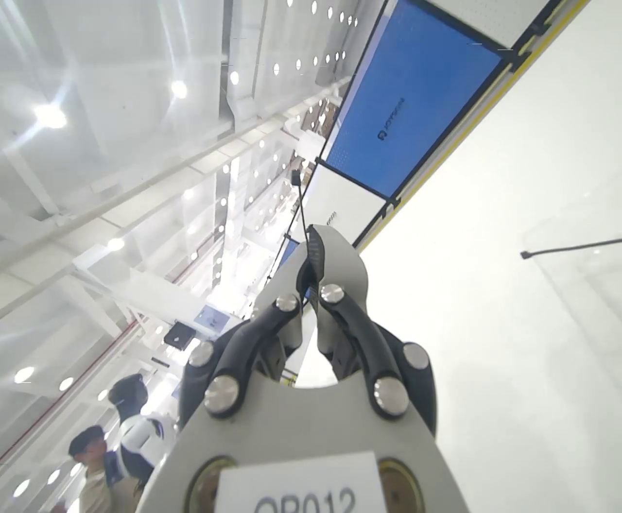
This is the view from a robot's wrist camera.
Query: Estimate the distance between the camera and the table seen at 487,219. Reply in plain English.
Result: Measured from the camera, the table seen at 487,219 is 10.7 in away.
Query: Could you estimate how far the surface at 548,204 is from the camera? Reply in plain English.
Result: From the viewpoint of this photo, the surface at 548,204 is 8.1 in away.
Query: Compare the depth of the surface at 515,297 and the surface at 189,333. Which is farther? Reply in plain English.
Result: Of the surface at 515,297 and the surface at 189,333, the camera is farther from the surface at 189,333.
